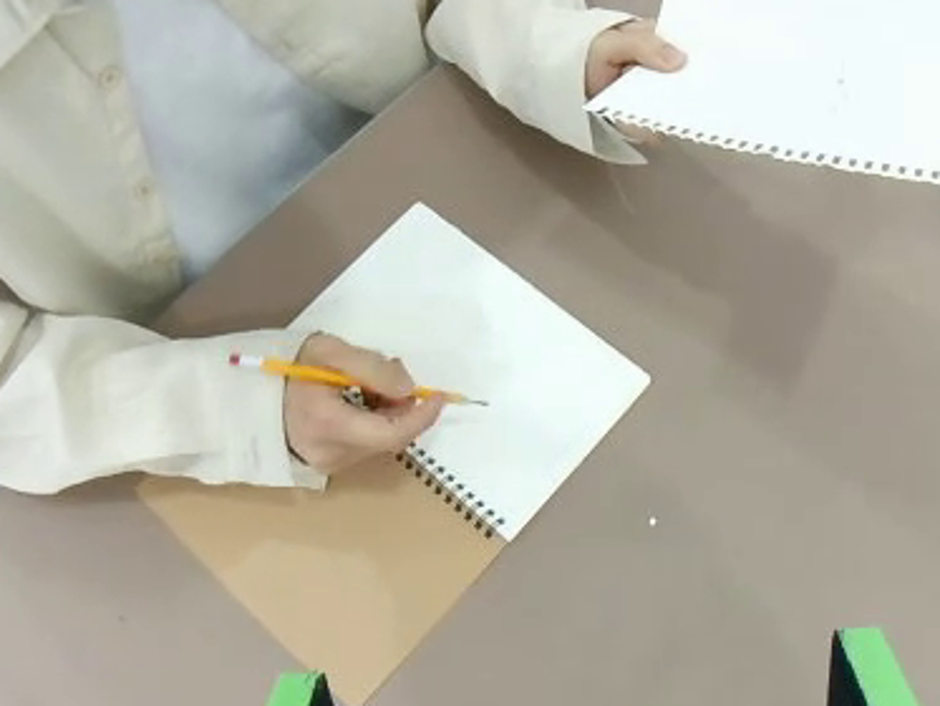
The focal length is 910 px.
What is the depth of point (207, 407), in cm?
52.4
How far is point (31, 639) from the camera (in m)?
0.54
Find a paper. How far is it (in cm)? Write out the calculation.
Position in the image: (427, 298)
Opposite edges: (364, 256), (580, 460)
Size in the image = √((580 − 364)² + (460 − 256)²) = 297 px
Physical size ≈ 20.5 cm
Depth = focal length × physical size ÷ size in the image = 910 × 20.5 ÷ 297 = 62.8 cm
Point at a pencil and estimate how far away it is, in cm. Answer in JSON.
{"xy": [275, 366], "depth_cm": 51.9}
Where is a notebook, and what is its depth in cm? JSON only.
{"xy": [835, 69], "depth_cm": 43.1}
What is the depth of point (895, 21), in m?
0.42
